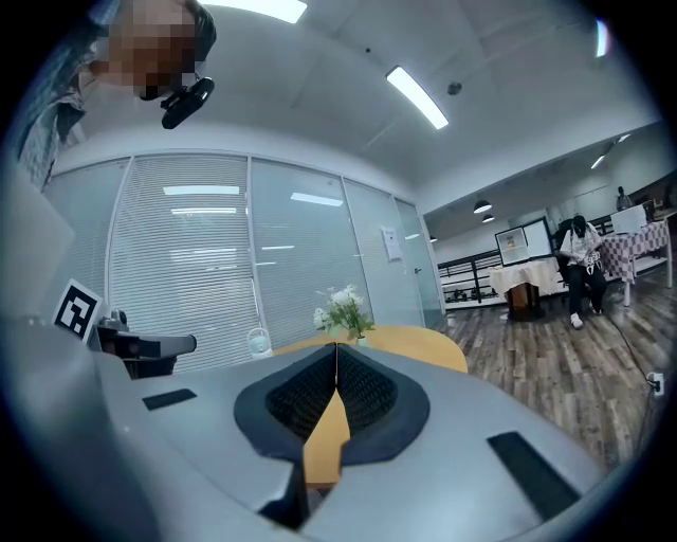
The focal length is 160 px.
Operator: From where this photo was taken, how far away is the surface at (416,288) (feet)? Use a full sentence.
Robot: The estimated depth of the surface at (416,288) from the camera is 7.4 feet.
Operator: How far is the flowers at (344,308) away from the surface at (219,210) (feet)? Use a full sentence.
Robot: The distance from the flowers at (344,308) to the surface at (219,210) is 3.8 feet.
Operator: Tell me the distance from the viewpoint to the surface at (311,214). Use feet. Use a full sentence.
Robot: Measured from the camera, the surface at (311,214) is 4.8 feet away.
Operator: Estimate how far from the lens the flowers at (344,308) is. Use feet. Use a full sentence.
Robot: Relative to the camera, the flowers at (344,308) sits at a depth of 1.7 feet.
